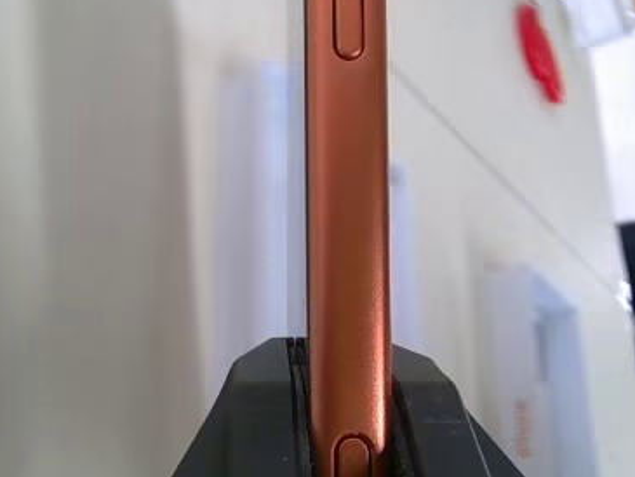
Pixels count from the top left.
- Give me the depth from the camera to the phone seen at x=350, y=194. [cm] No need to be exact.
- ~8 centimetres
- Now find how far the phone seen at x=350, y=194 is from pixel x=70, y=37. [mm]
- ~129 millimetres
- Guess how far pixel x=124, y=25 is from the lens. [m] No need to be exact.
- ~0.19 metres
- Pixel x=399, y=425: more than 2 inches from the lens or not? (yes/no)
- Yes
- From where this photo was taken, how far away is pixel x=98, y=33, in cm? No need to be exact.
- ~18 centimetres
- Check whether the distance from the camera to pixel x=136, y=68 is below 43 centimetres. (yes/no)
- Yes
